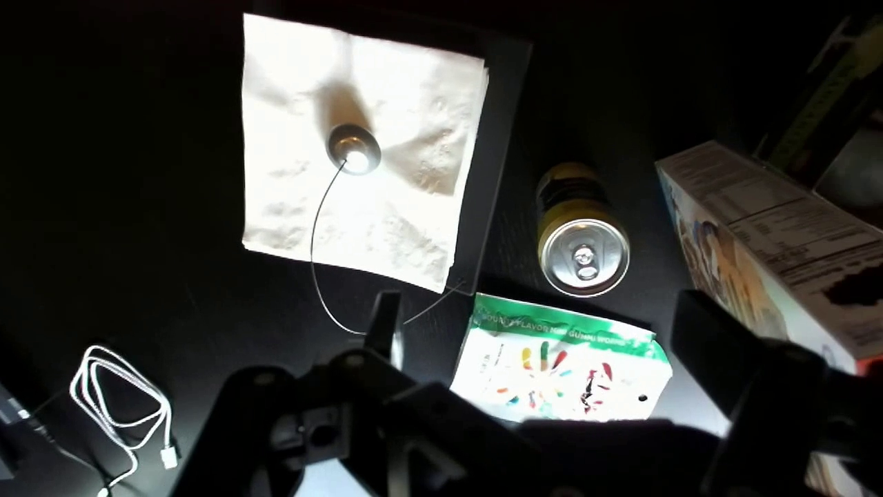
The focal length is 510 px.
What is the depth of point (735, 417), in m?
0.09
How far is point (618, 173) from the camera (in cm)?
43.7
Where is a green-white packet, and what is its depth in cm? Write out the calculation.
Location: (553, 364)
Endpoints: (461, 349), (662, 391)
Span in the image = √((662 - 461)² + (391 - 349)²) = 205 px
Real span ≈ 21.1 cm
Depth = focal length · real span / span in the image = 510 · 21.1 / 205 = 52.5 cm
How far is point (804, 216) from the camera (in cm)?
25.8
